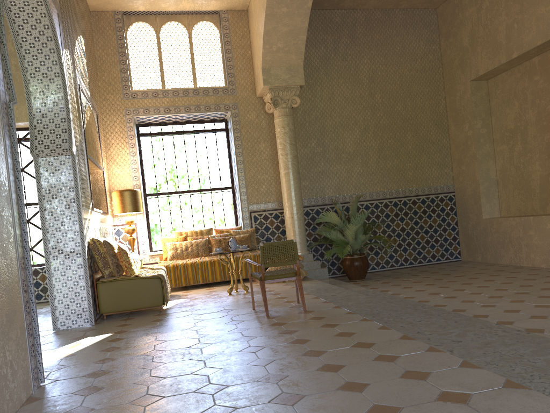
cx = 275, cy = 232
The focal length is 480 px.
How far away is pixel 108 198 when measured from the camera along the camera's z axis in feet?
42.2

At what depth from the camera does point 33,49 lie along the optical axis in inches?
321

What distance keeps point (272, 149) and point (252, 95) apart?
1706 mm

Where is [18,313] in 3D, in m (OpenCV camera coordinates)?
(-2.58, 0.81, 4.79)

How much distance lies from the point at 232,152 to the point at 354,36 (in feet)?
17.6

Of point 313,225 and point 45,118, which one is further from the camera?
point 313,225

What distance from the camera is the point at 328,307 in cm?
803

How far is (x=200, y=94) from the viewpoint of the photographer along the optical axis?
551 inches

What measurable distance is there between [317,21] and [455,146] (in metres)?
5.93

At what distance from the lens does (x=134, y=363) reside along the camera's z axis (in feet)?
18.8

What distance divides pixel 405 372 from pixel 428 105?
42.7 ft

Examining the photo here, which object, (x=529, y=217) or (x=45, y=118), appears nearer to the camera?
(x=45, y=118)

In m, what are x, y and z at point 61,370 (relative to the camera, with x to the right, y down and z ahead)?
(-2.58, 1.66, 5.75)

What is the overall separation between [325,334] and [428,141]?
442 inches

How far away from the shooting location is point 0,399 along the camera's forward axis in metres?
4.10

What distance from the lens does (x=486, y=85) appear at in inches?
571

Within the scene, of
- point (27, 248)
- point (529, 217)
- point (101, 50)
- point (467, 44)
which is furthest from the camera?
point (467, 44)

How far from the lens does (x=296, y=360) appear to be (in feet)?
16.9

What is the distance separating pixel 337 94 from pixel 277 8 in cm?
363

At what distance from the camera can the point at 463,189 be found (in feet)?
50.1

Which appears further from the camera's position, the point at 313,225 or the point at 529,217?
the point at 313,225

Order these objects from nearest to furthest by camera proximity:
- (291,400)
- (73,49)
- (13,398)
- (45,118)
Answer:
(291,400), (13,398), (45,118), (73,49)

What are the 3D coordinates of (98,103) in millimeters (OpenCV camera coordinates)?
(-4789, -3503, 12870)
